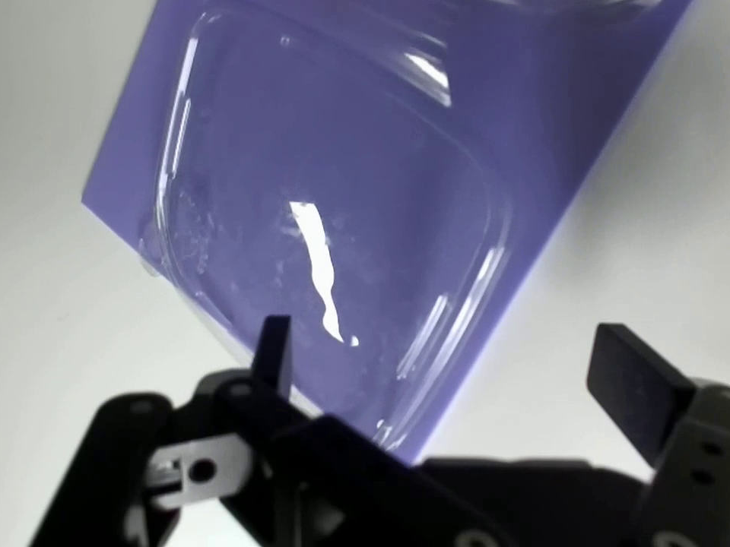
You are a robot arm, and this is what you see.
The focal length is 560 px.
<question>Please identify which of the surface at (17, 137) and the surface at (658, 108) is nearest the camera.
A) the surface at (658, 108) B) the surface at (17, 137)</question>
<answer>A</answer>
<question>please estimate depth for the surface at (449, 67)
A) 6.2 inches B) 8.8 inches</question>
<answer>B</answer>
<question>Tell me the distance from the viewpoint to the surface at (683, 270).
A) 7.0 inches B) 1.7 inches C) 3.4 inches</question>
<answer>A</answer>
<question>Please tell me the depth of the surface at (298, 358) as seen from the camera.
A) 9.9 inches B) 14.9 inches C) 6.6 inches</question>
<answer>A</answer>
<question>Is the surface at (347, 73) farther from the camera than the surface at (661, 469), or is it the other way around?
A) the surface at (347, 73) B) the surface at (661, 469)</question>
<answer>A</answer>
